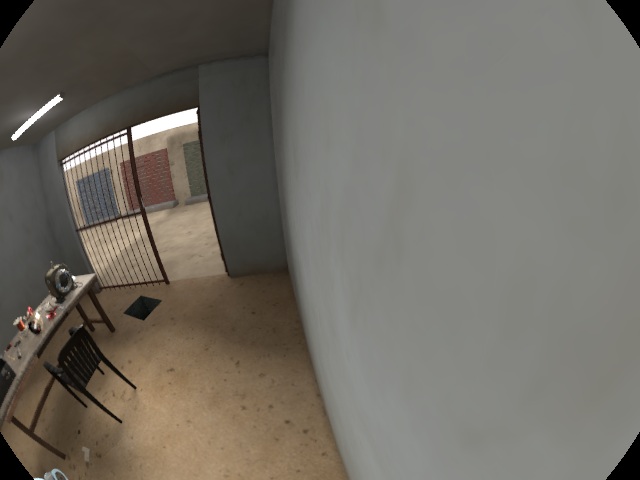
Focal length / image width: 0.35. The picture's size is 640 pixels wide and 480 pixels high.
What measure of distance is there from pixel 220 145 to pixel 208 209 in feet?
15.535

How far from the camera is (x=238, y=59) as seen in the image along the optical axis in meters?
1.793

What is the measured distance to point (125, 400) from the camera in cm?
103.4

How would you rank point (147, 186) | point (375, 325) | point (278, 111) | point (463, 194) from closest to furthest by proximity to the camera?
point (463, 194) < point (375, 325) < point (278, 111) < point (147, 186)

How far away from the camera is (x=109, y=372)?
122.5cm

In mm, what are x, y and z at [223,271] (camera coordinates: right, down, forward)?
(-1379, 450, 2993)

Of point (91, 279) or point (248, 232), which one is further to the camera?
point (248, 232)

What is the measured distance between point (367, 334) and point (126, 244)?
6296 mm

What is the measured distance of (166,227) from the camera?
506.8 centimetres

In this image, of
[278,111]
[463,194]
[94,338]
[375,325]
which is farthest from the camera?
[94,338]

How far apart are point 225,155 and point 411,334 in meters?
2.546

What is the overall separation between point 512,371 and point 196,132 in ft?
29.815

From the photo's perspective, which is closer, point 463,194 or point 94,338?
point 463,194

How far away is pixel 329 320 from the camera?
0.542 metres

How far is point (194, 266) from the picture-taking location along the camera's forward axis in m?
3.144

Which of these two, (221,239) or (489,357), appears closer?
(489,357)

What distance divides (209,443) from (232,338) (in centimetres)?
104.1

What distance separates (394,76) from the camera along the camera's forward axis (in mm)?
130

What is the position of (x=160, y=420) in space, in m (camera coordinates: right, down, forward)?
(-1.200, 1.358, 0.989)

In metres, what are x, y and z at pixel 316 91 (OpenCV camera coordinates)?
(-0.006, -0.262, 0.338)

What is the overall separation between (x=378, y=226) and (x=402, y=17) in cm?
18.4

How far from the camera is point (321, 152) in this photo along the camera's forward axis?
376 millimetres

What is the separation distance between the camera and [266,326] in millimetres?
2029
